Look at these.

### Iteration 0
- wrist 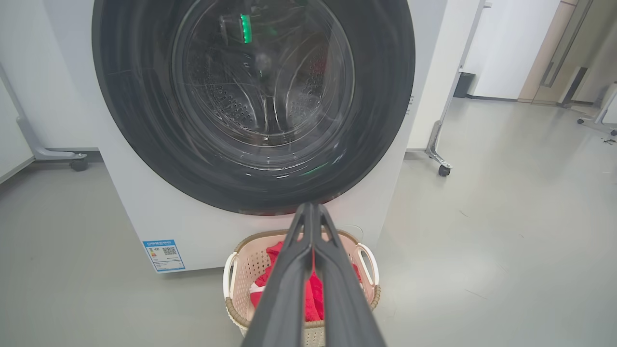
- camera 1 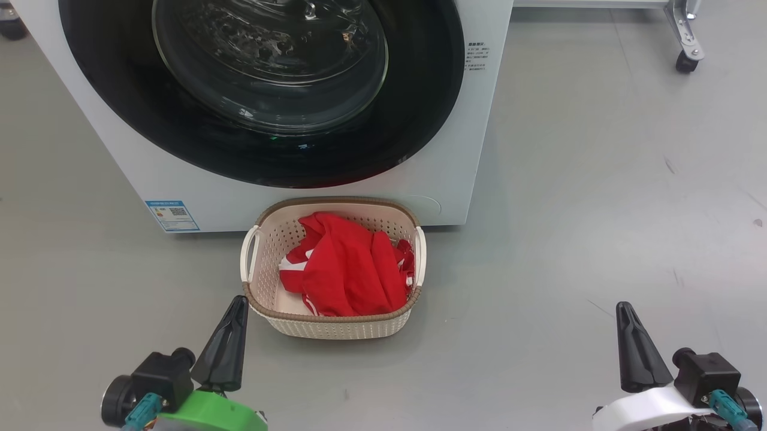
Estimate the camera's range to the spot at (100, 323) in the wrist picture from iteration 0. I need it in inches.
16.8 in.

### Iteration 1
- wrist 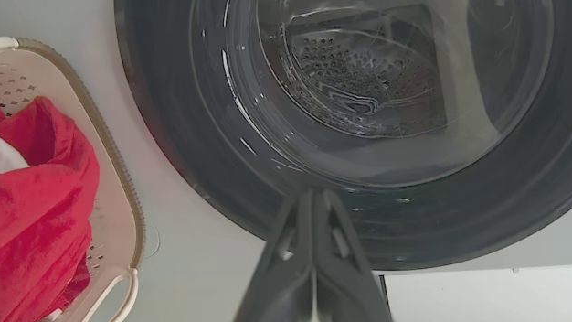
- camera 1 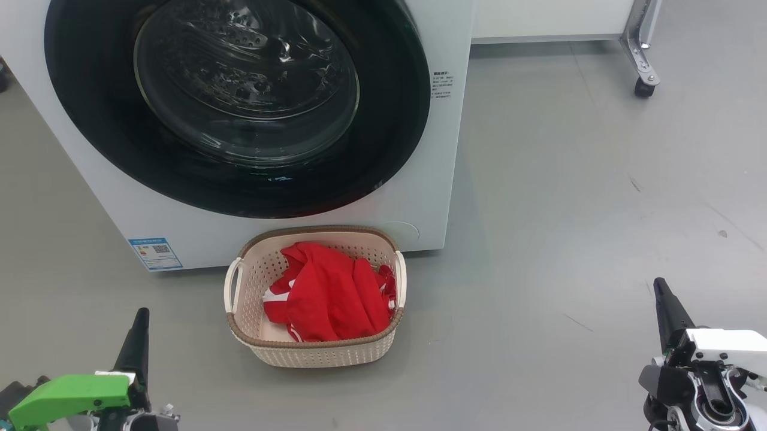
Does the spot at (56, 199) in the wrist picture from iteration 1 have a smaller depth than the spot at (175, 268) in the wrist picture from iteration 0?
Yes.
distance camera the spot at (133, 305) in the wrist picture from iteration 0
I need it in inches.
18.5 in.
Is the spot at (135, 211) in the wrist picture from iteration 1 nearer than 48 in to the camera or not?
Yes.
